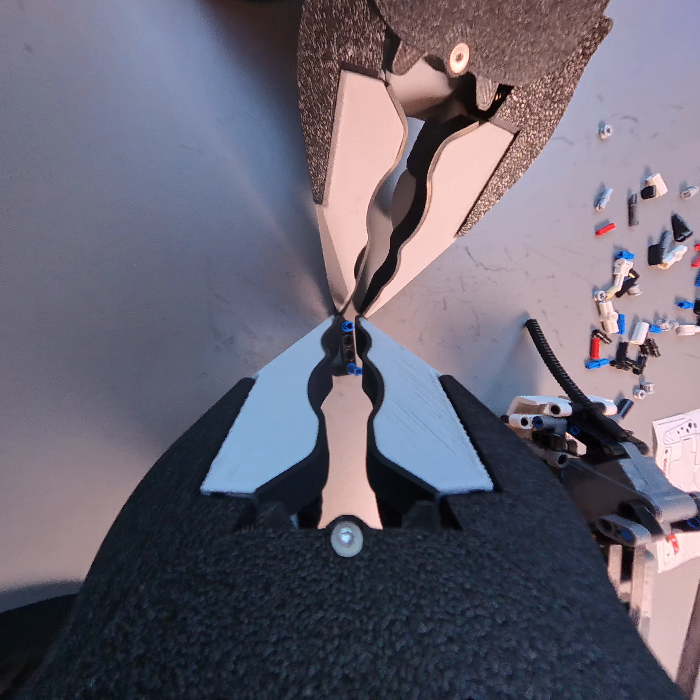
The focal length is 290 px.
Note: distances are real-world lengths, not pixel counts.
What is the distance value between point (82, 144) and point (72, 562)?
0.659ft

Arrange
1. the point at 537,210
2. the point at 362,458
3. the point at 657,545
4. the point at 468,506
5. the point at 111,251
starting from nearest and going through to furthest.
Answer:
the point at 468,506
the point at 111,251
the point at 362,458
the point at 537,210
the point at 657,545

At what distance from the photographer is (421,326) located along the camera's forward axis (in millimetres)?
187

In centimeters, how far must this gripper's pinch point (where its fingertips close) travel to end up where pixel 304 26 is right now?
10.5

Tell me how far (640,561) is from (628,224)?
0.229 metres

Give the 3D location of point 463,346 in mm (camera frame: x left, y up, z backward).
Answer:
(-76, 2, -195)

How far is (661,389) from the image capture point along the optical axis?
24.4cm

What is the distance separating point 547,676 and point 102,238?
0.202 metres

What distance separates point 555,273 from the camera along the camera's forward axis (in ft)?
0.694

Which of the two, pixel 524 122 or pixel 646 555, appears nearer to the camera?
pixel 524 122

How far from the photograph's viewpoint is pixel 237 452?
0.233ft

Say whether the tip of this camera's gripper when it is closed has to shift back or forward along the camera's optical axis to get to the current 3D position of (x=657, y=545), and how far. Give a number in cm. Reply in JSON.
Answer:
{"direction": "forward", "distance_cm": 9.8}

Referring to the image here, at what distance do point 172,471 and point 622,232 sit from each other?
1.044ft

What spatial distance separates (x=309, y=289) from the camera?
0.168 m

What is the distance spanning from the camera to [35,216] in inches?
5.30

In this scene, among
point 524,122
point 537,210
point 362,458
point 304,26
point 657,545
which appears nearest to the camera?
point 304,26

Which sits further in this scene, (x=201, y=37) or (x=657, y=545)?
(x=657, y=545)

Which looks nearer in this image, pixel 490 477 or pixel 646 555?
pixel 490 477

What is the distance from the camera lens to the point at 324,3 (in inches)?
3.13

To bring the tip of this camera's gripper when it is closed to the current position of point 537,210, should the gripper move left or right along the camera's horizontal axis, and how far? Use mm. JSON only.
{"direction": "right", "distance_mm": 131}

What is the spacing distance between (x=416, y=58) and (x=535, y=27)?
0.034m

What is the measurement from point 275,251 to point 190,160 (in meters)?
0.059

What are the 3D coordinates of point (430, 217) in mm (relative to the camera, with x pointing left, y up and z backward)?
(-34, 56, -125)

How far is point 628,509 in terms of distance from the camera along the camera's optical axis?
0.125 meters

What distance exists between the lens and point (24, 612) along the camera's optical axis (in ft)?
0.449

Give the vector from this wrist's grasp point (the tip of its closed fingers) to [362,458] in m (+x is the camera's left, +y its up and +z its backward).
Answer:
(-0.008, -0.081, -0.028)

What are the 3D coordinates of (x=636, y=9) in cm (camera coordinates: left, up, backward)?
(-21.3, 25.3, -21.8)
